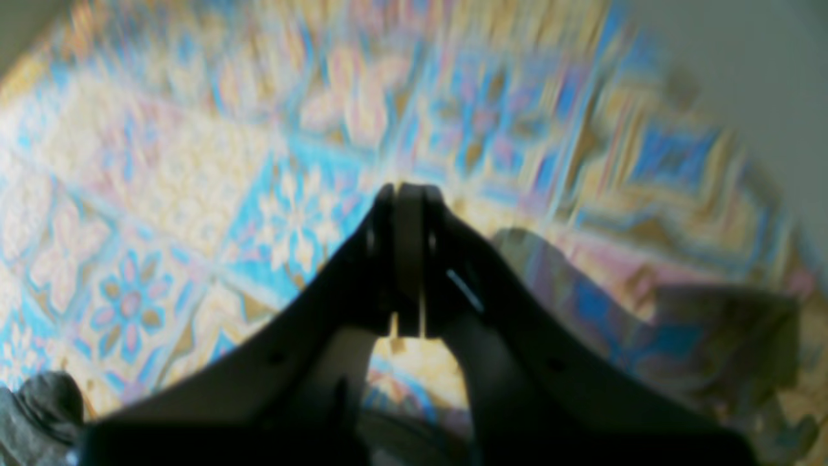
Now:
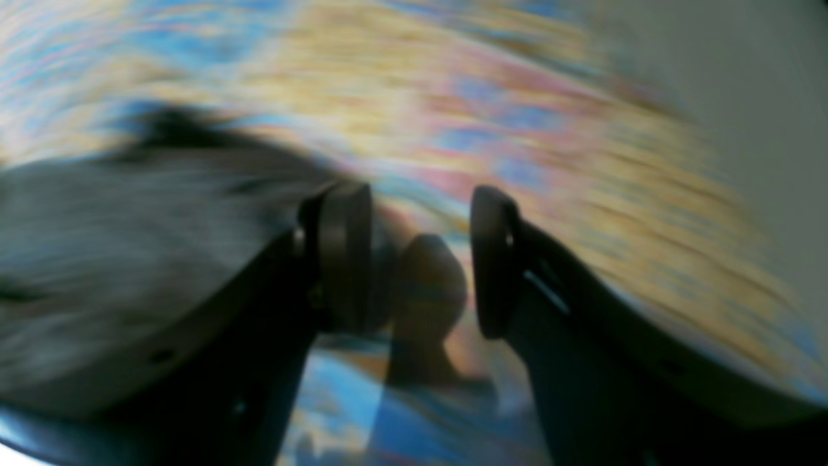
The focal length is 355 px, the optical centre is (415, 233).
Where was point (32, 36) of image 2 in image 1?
[122, 273]
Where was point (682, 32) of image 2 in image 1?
out of view
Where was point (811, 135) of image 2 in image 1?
out of view
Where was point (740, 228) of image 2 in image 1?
out of view
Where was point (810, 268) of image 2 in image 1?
out of view
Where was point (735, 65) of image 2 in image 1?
out of view
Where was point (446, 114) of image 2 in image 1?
hidden
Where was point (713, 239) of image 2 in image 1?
out of view
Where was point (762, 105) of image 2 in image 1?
out of view
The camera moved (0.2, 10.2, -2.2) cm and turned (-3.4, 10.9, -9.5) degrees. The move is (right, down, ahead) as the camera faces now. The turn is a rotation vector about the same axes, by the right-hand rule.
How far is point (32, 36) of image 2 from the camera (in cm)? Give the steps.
Same point in image 1: (122, 273)
Lens distortion: too large to triangulate
Estimated depth ≈ 21.8 cm
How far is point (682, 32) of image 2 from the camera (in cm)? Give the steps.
Same point in image 1: out of view, so can't triangulate
Estimated depth ≈ 18.7 cm
